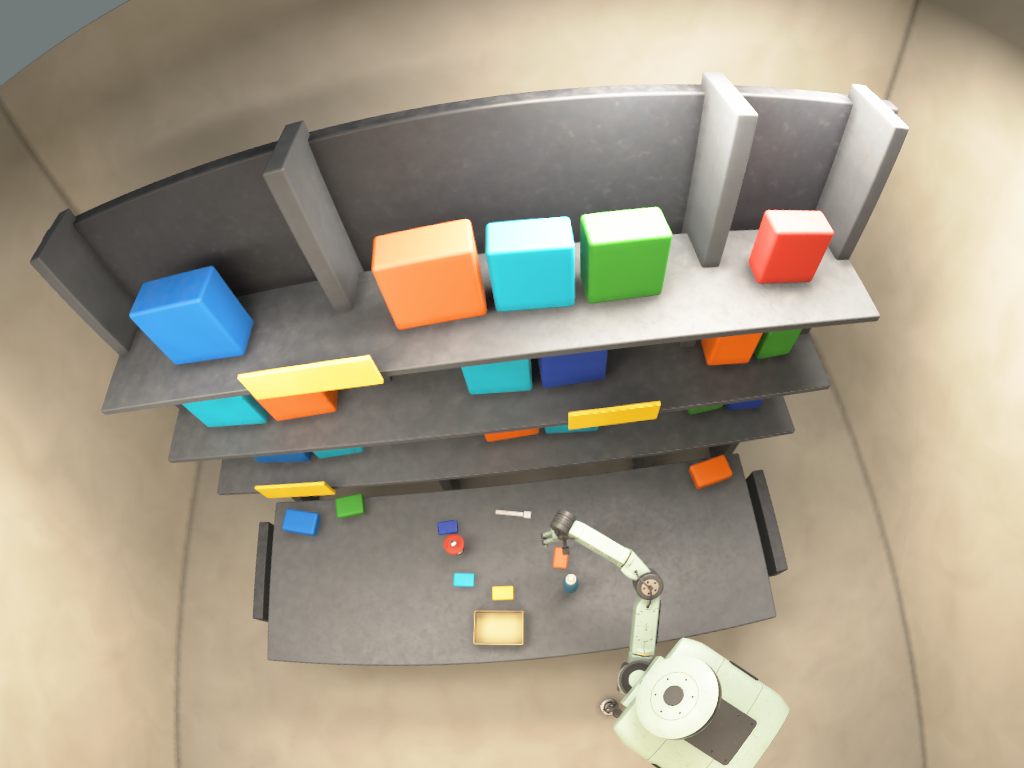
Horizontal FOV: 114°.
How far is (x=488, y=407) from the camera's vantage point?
5.784 ft

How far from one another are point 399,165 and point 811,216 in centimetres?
116.6

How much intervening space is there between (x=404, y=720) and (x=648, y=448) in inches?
78.53

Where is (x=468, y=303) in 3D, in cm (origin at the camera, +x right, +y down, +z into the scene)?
(-11.7, -21.7, 137.4)

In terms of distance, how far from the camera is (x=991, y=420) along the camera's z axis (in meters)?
1.664

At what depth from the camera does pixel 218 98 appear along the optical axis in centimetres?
186.2

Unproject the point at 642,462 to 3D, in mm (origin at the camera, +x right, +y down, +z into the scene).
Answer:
(718, 432, 2758)

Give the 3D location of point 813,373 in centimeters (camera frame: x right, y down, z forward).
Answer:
(112.4, -3.9, 170.0)

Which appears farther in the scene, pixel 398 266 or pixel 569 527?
pixel 569 527

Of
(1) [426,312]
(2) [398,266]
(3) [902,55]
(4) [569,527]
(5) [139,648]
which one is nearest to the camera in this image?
(2) [398,266]

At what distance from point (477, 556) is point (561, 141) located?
5.391 feet

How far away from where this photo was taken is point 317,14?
1.632m

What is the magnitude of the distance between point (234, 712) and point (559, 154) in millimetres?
3410

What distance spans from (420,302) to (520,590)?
1.298 metres

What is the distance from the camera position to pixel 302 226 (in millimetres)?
1201

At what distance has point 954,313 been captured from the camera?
1870mm

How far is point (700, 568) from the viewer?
1982 mm

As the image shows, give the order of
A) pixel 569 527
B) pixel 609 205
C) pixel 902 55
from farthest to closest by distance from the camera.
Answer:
pixel 902 55
pixel 569 527
pixel 609 205

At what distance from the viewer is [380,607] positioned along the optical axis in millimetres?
2025

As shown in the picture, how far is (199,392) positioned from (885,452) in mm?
3502

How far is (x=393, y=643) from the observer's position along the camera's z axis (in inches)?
76.36

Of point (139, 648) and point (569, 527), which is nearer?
point (569, 527)
